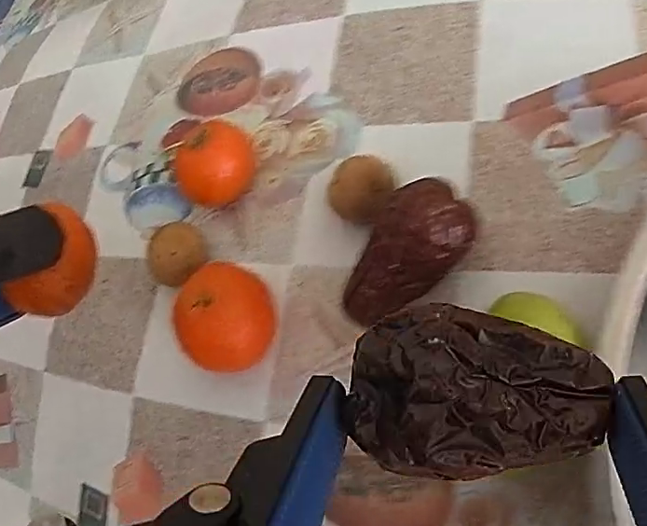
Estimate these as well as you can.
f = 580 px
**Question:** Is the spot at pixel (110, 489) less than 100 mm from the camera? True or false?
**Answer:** false

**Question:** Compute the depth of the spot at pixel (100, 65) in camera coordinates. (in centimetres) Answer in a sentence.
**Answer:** The distance between the lens and the spot at pixel (100, 65) is 32.9 cm.

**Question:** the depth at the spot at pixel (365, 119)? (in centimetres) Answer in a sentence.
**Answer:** The distance between the lens and the spot at pixel (365, 119) is 23.4 cm.

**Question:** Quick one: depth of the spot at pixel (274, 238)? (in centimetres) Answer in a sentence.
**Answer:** In camera coordinates, the spot at pixel (274, 238) has a depth of 23.2 cm.

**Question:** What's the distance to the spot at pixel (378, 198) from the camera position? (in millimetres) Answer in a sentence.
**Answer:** The spot at pixel (378, 198) lies at roughly 204 mm from the camera.

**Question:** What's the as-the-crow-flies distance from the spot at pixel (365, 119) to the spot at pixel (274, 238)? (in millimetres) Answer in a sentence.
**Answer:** The distance separating the spot at pixel (365, 119) and the spot at pixel (274, 238) is roughly 62 mm.

